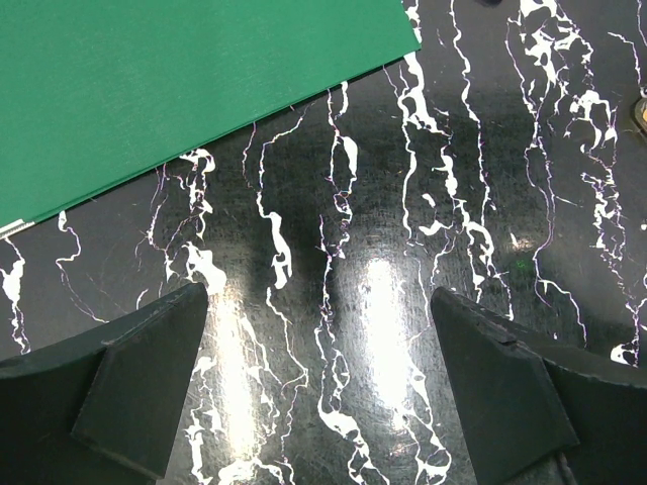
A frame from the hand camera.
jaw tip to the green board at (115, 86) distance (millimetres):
213
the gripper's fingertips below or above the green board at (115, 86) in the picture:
below
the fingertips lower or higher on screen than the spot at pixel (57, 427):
higher
